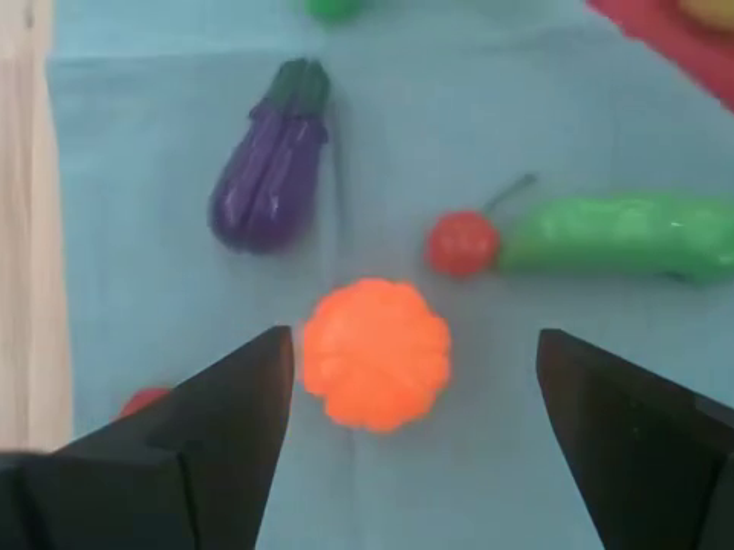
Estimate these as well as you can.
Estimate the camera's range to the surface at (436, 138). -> 194 mm.
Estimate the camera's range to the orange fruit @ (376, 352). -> 154 mm.
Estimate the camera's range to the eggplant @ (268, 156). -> 169 mm.
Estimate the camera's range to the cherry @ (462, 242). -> 171 mm.
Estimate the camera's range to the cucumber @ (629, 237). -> 162 mm.
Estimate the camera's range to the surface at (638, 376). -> 80 mm.
